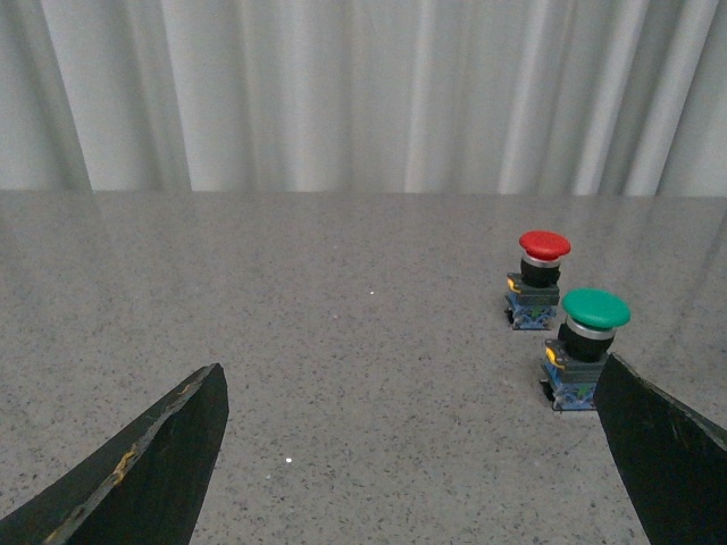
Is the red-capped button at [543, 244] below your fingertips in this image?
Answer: no
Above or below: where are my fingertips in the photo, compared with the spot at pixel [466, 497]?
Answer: above
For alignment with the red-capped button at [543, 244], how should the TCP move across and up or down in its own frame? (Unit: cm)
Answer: 12.9 to the right and 8.0 down
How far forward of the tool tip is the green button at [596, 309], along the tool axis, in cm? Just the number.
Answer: 14.6
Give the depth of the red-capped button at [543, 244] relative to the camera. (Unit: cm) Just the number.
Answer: 34.4
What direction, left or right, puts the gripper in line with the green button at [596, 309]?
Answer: right
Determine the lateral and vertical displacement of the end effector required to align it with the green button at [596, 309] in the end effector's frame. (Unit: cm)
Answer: 13.1 to the right and 8.1 down
